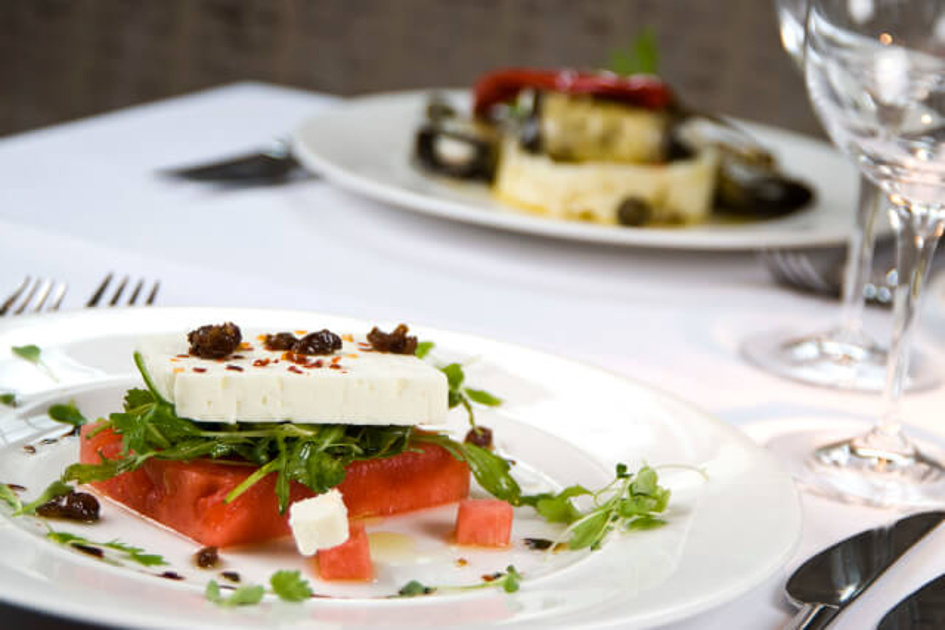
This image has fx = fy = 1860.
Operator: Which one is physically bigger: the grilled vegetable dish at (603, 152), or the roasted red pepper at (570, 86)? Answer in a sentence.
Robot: The grilled vegetable dish is the larger one.
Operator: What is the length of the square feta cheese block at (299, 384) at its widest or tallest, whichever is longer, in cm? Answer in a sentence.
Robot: I'd put the square feta cheese block at (299, 384) at 8.3 centimetres.
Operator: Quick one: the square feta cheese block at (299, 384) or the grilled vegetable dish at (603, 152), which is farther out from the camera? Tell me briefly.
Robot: Looks like the grilled vegetable dish.
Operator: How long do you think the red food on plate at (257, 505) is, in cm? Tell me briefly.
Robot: About 10.3 centimetres.
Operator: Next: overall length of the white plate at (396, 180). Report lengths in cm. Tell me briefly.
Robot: 28.8 centimetres end to end.
